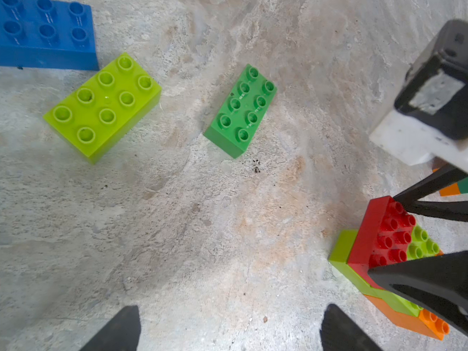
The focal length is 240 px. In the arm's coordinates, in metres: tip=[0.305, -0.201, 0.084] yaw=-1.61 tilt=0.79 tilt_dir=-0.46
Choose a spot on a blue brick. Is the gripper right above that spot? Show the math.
Blue brick: at (26, 29)
Spot straight below the gripper: (190, 283)
Error right in the image ~ -0.102 m
Error up in the image ~ 0.133 m
Image right, in the arm's axes = (cos(yaw), sin(yaw)) = (cos(-1.61), sin(-1.61)) = (-0.039, -0.999)
Image up, in the arm's axes = (-sin(yaw), cos(yaw)) = (0.999, -0.039)
Move = error right * image right + error up * image up = -0.102 * (-0.039, -0.999) + 0.133 * (0.999, -0.039) = (0.137, 0.097) m
Goal = tip + move = (0.305, -0.201) + (0.137, 0.097) = (0.442, -0.104) m
Length of the move = sqrt(0.137**2 + 0.097**2) = 0.168 m
Lined up (within 0.02 m)? 0.168 >= 0.02, so no
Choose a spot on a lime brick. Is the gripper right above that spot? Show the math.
Lime brick: at (102, 107)
Spot straight below the gripper: (190, 283)
Error right in the image ~ -0.061 m
Error up in the image ~ 0.098 m
Image right, in the arm's axes = (cos(yaw), sin(yaw)) = (cos(-1.61), sin(-1.61)) = (-0.039, -0.999)
Image up, in the arm's axes = (-sin(yaw), cos(yaw)) = (0.999, -0.039)
Move = error right * image right + error up * image up = -0.061 * (-0.039, -0.999) + 0.098 * (0.999, -0.039) = (0.100, 0.057) m
Goal = tip + move = (0.305, -0.201) + (0.100, 0.057) = (0.405, -0.144) m
Length of the move = sqrt(0.100**2 + 0.057**2) = 0.115 m
Lined up (within 0.02 m)? 0.115 >= 0.02, so no
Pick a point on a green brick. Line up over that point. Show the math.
Green brick: at (241, 111)
Spot straight below the gripper: (190, 283)
Error right in the image ~ 0.029 m
Error up in the image ~ 0.112 m
Image right, in the arm's axes = (cos(yaw), sin(yaw)) = (cos(-1.61), sin(-1.61)) = (-0.039, -0.999)
Image up, in the arm's axes = (-sin(yaw), cos(yaw)) = (0.999, -0.039)
Move = error right * image right + error up * image up = 0.029 * (-0.039, -0.999) + 0.112 * (0.999, -0.039) = (0.111, -0.033) m
Goal = tip + move = (0.305, -0.201) + (0.111, -0.033) = (0.416, -0.234) m
Length of the move = sqrt(0.111**2 + (-0.033)**2) = 0.116 m
Lined up before moving (within 0.02 m)? 0.116 >= 0.02, so no
